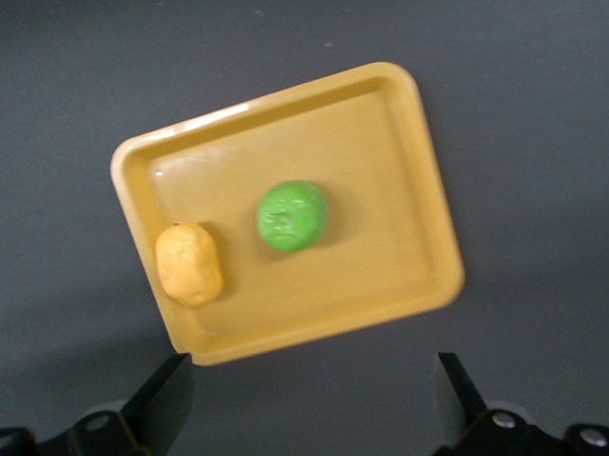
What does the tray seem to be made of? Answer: Smooth, shiny plastic
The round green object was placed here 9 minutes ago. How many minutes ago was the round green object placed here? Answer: It was placed here 9 minutes ago.
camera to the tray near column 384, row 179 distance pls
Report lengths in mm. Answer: That's 446 mm.
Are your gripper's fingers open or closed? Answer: The gripper's fingers are open, with a wide gap between them.
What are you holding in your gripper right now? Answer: Nothing
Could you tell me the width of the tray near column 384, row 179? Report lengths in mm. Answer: Probably around 321 mm.
